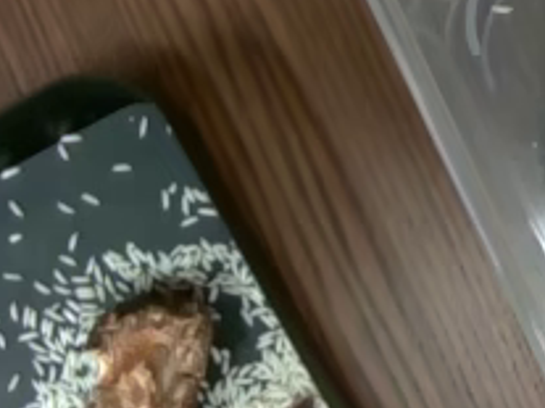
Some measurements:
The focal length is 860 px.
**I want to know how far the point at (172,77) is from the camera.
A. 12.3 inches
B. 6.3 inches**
A. 12.3 inches

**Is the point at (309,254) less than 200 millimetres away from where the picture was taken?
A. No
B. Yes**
A. No

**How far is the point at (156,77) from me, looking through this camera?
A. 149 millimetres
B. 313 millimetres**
B. 313 millimetres

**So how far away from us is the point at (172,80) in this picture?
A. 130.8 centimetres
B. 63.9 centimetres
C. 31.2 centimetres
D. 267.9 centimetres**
C. 31.2 centimetres

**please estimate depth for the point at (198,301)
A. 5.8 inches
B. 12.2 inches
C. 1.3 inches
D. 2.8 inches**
B. 12.2 inches

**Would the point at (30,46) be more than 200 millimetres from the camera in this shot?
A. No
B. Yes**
B. Yes

